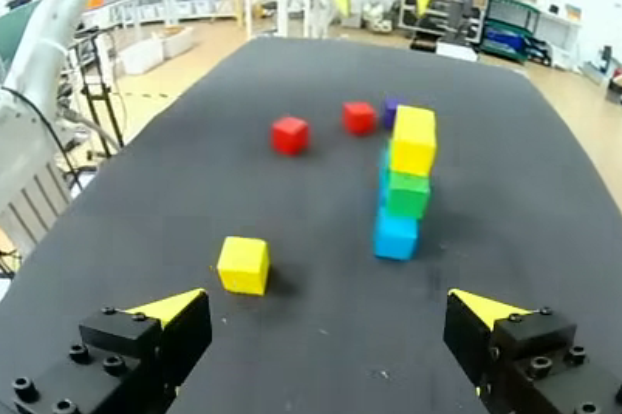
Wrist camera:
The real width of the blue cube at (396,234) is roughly 3 centimetres.
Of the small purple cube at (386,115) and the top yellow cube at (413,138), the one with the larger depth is the small purple cube.
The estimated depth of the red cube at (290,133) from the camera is 35 centimetres.
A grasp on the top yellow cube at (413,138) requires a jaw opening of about 3 centimetres.
